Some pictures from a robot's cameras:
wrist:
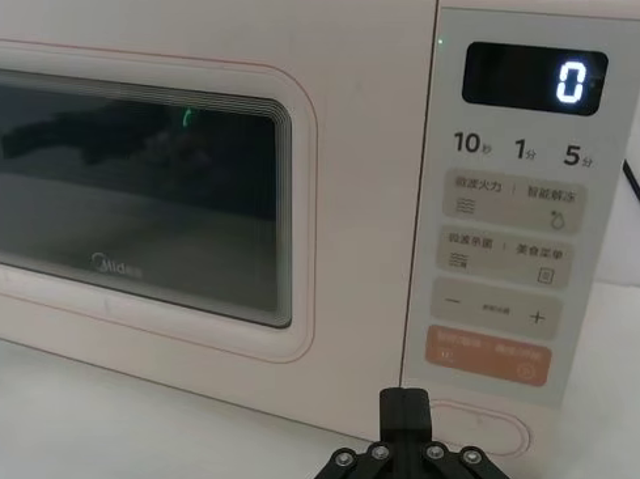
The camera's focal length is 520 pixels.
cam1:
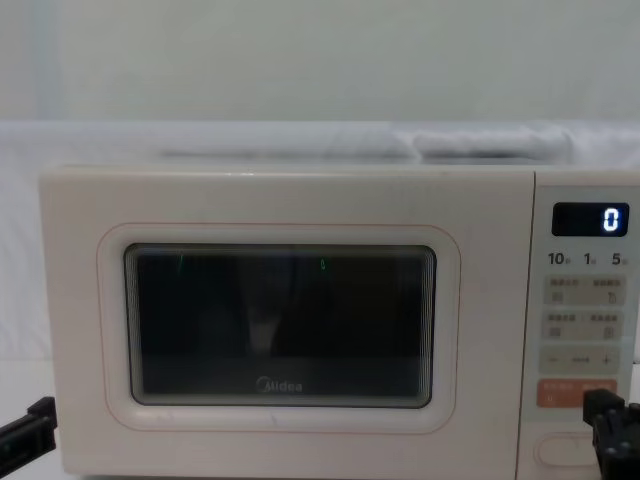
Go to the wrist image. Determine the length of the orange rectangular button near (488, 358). 5.9 centimetres
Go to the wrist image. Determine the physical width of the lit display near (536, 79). 2.3 centimetres
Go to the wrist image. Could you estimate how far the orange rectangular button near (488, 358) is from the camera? 24.9 centimetres
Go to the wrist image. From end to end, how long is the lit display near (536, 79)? 5.3 centimetres
